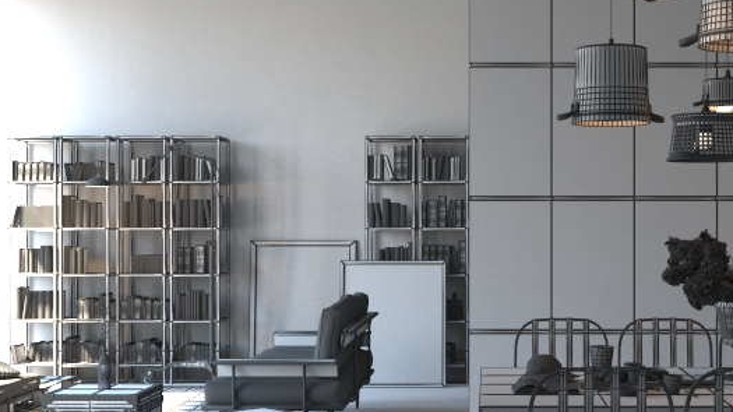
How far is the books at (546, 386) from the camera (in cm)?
620.1
